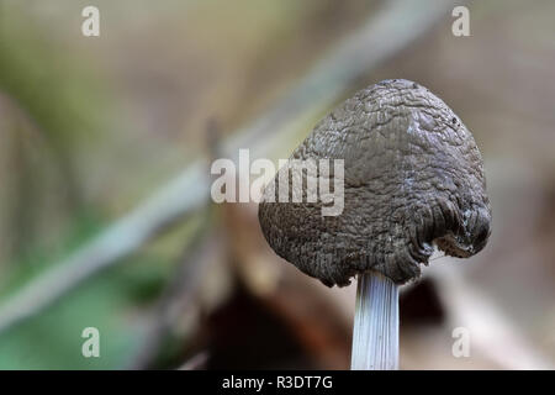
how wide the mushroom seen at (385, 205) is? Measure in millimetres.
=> Roughly 23 millimetres.
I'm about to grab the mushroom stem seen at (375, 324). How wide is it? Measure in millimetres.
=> 5 millimetres, roughly.
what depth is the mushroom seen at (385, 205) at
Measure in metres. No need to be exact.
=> 0.09 metres from the camera.
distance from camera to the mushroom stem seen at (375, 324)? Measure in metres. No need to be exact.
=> Its depth is about 0.10 metres.
